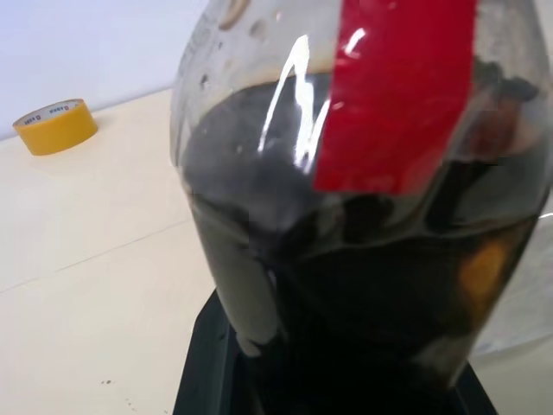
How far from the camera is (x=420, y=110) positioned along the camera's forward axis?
6.5cm

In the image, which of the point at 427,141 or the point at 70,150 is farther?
the point at 70,150

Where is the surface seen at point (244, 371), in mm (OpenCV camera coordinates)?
(-6, 30, 62)

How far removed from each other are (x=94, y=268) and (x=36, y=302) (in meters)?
0.037

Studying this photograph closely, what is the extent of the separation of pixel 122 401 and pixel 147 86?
518 millimetres

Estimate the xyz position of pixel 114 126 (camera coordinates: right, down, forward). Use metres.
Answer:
(-0.221, -0.112, 0.457)

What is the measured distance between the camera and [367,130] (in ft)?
0.203

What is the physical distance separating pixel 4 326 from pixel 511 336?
263 mm

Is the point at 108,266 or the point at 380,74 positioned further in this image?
the point at 108,266

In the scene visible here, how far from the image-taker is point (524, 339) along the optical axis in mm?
138

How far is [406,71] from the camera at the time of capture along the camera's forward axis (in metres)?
0.062

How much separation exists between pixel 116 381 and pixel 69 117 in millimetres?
371

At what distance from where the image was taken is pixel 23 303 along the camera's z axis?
0.210 meters

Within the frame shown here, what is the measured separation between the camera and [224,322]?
68 mm

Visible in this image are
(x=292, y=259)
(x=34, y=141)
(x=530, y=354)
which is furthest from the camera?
(x=34, y=141)

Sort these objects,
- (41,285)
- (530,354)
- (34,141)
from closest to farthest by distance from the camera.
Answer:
(530,354)
(41,285)
(34,141)

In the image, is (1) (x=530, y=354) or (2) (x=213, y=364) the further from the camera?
(1) (x=530, y=354)

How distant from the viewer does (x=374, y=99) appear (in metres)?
0.061

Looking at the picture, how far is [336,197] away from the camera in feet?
0.203

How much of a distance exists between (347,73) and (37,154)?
47.8 centimetres

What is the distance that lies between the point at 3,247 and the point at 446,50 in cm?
32.6

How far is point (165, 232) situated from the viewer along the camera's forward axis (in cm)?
24.2

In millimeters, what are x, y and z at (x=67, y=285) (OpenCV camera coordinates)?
(-134, 49, 216)
